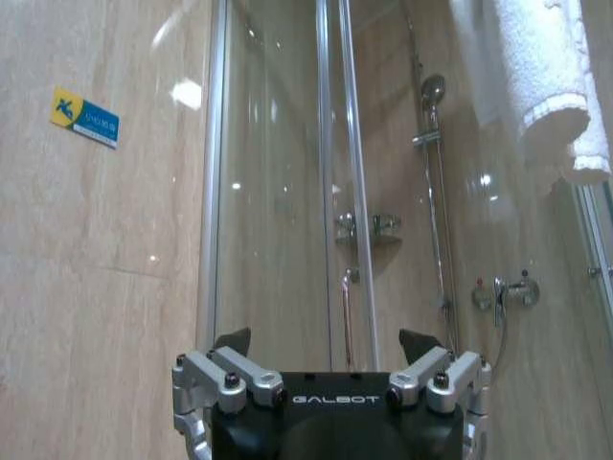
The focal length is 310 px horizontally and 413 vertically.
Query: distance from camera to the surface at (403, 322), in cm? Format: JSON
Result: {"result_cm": 137.6}
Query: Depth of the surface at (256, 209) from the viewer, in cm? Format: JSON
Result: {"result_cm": 81.0}
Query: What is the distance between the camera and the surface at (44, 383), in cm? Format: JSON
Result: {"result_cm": 56.5}
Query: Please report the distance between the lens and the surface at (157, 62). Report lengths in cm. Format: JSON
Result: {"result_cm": 83.7}
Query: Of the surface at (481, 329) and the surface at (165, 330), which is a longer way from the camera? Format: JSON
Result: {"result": "surface at (481, 329)"}
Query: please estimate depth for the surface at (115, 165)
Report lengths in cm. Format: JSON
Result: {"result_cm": 71.6}
